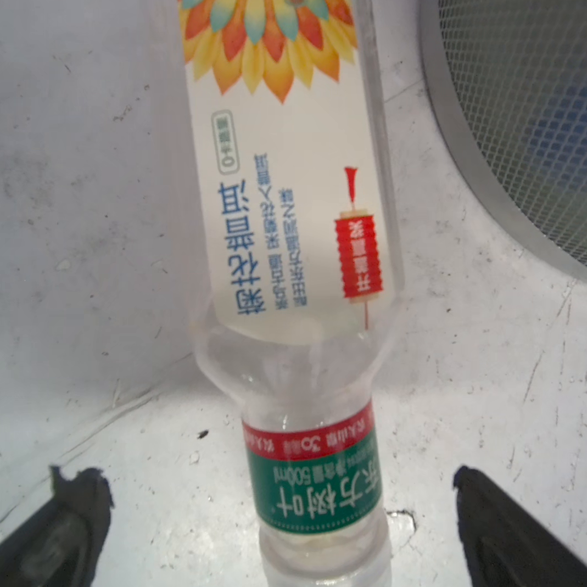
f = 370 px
tool tip to the flower-label bottle near 281,197 along axis (millimetres) = 19
end effector centering move for the flower-label bottle near 281,197 (millimetres; count right and down as positive) = -1, -66
